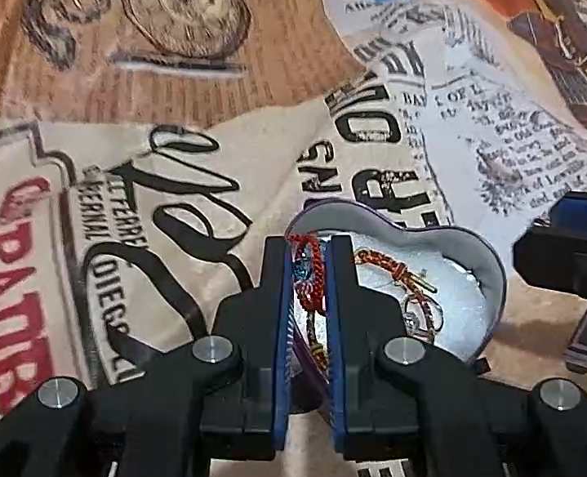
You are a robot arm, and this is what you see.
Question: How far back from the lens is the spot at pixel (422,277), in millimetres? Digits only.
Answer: 222

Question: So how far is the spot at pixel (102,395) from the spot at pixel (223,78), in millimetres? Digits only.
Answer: 376

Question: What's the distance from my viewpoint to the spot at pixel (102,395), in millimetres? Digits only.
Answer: 78

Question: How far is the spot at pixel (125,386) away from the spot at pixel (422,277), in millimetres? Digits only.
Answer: 166

